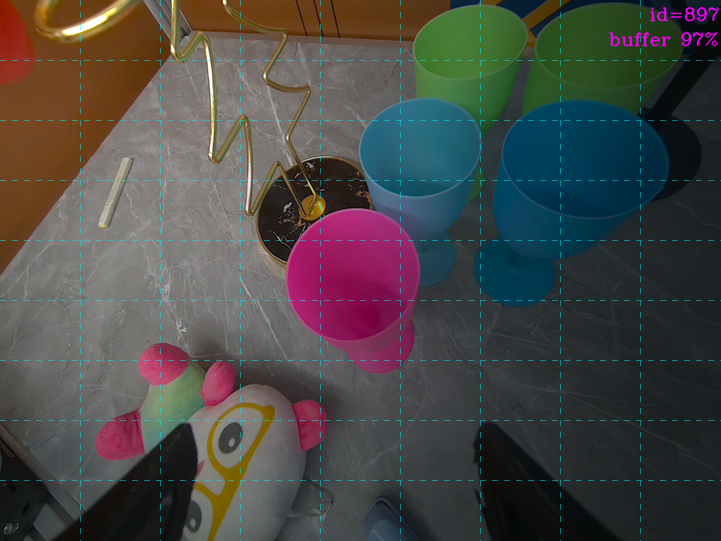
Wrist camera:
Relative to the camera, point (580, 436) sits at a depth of 28.9 cm.
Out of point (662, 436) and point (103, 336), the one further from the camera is point (103, 336).
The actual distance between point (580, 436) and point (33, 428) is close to 60.4 cm.
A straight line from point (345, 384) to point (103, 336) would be 33.9 cm long.
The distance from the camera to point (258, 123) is 50.9 cm.
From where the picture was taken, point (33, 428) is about 37.8 cm away.
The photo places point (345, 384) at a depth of 33.5 cm.
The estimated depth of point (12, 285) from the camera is 47.6 cm.
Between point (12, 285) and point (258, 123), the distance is 47.1 cm.
